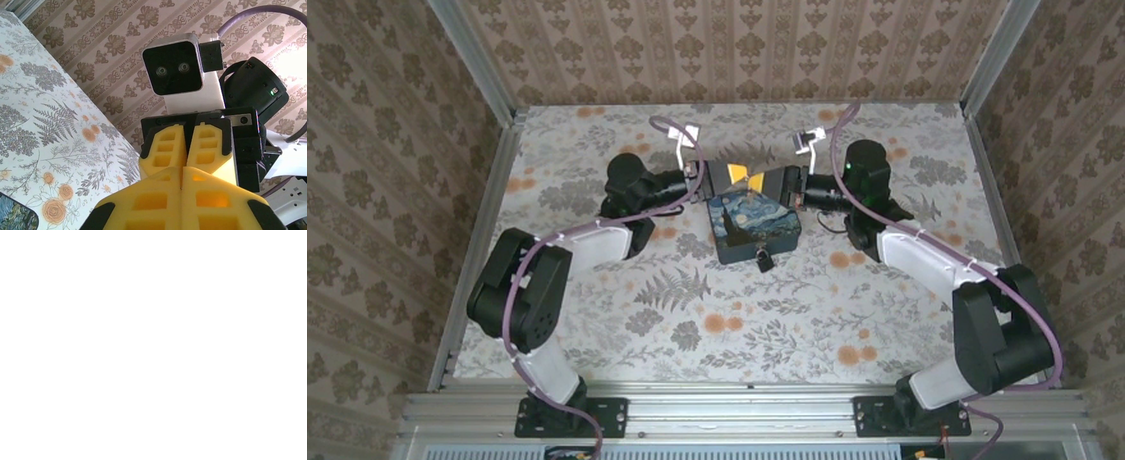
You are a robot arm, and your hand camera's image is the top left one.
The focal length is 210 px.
Q: How far does the box at (14,216) lie from the point of view of this shot?
A: The box at (14,216) appears at a camera distance of 21.1 cm.
Q: Which way and how far, horizontally and vertically, to line the fingers up with the box at (14,216)?
A: To aim the arm at the box at (14,216), jog it 16.5 cm to the left and 12.6 cm down.
